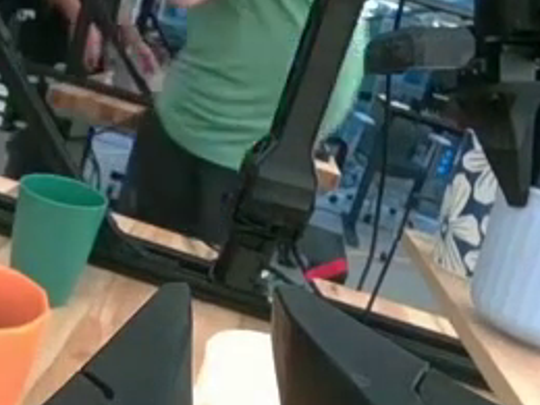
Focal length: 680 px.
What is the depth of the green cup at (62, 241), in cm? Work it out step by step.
Physical span ≈ 7.1 cm
Endpoints: (13, 223), (91, 252)
Apparent span = √((91 - 13)² + (252 - 223)²) = 83 px
Distance from the camera = focal length × physical span / apparent span = 680 × 7.1 / 83 = 58.2 cm
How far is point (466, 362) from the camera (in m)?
0.70
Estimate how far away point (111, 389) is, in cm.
7.0
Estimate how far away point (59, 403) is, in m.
0.07
